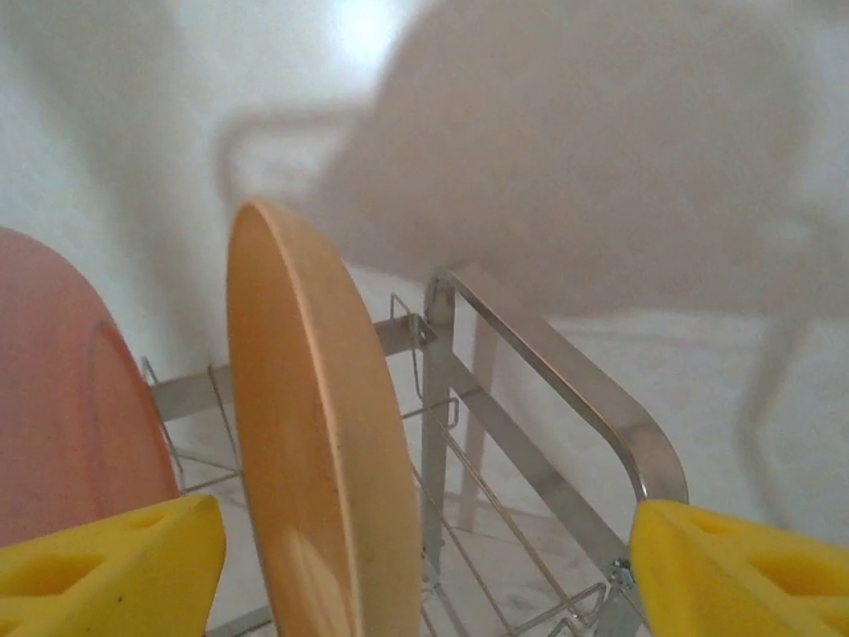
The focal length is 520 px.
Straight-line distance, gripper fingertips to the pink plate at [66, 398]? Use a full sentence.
The separation between the fingertips and the pink plate at [66, 398] measures 9.9 centimeters.

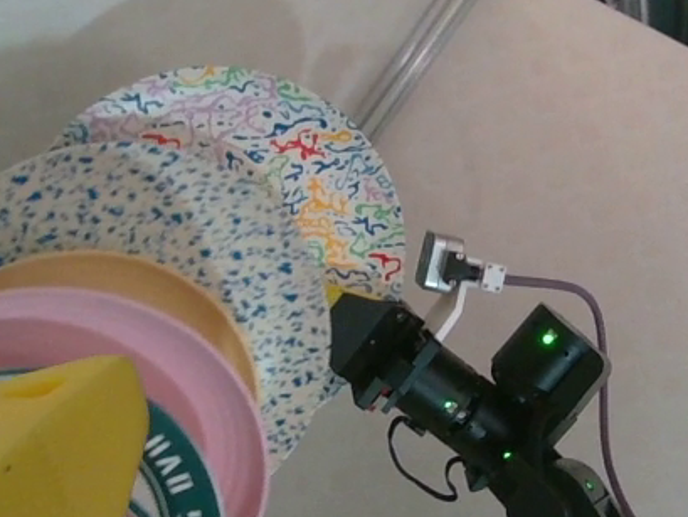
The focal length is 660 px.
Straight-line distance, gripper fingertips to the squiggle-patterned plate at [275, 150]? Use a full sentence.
The separation between the fingertips and the squiggle-patterned plate at [275, 150] measures 36.7 centimeters.

